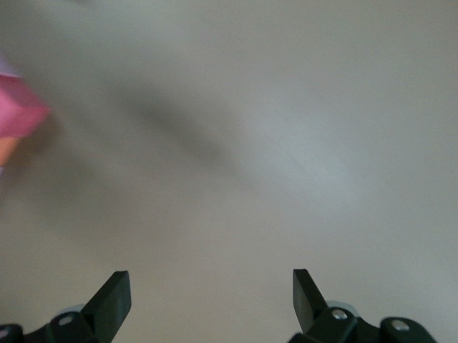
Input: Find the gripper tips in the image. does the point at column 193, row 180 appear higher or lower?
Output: Higher.
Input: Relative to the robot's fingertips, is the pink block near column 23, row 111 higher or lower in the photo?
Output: Higher.
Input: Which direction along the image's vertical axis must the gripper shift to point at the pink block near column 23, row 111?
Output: Up.
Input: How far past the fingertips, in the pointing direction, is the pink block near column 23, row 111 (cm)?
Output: 22.0 cm.
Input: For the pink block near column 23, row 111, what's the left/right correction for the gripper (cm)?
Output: Left 26.4 cm.
